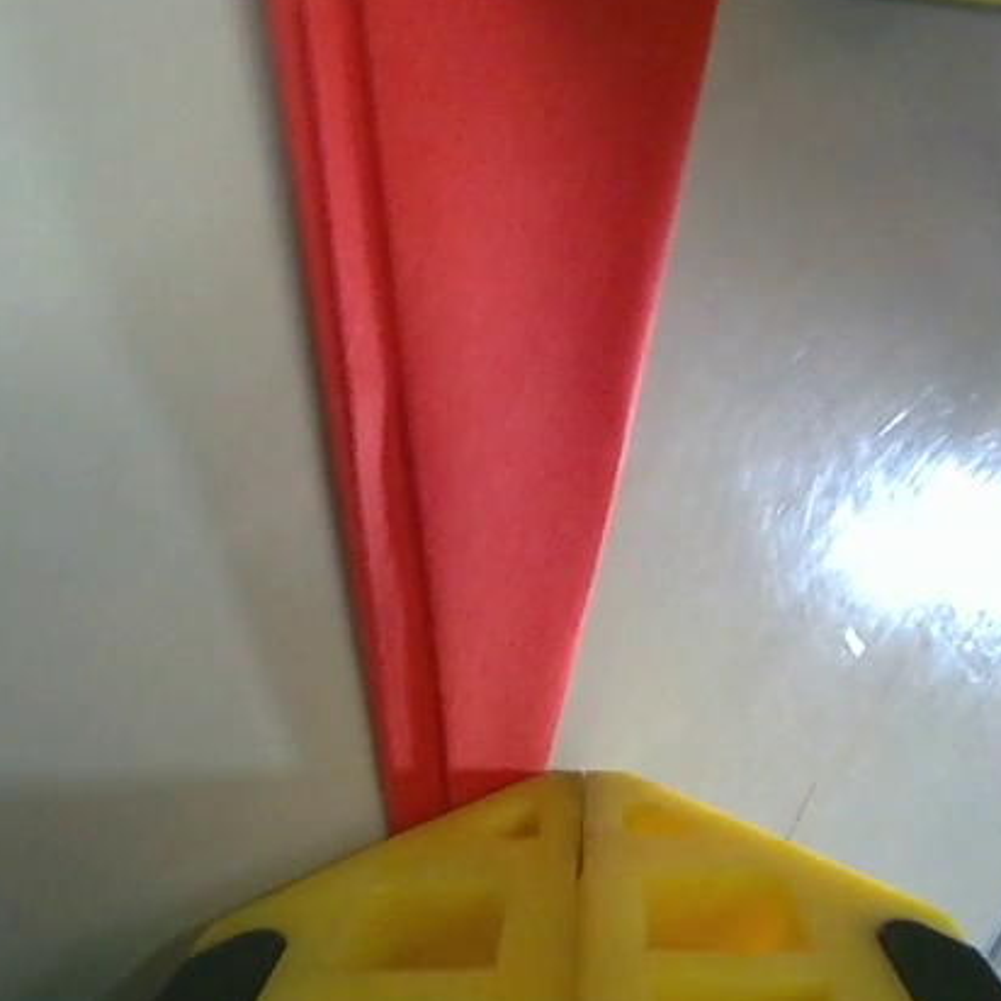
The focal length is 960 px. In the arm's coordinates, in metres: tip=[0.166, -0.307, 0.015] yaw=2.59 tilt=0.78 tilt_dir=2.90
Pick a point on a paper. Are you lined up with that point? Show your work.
Paper: pixel (491, 253)
Spot straight below the gripper: (566, 816)
Offset right in the image ≈ -0.009 m
Offset up in the image ≈ 0.055 m
Image right, in the arm's axes = (cos(yaw), sin(yaw)) = (cos(2.59), sin(2.59)) = (-0.852, 0.524)
Image up, in the arm's axes = (-sin(yaw), cos(yaw)) = (-0.524, -0.852)
Move = offset right × image right + offset up × image up = -0.009 × (-0.852, 0.524) + 0.055 × (-0.524, -0.852) = (-0.021, -0.052) m
Target = tip + move = (0.166, -0.307) + (-0.021, -0.052) = (0.145, -0.359) m
Length of the move = √((-0.021)² + (-0.052)²) = 0.056 m
Lined up (within 0.02 m)? 0.056 ≥ 0.02, so no
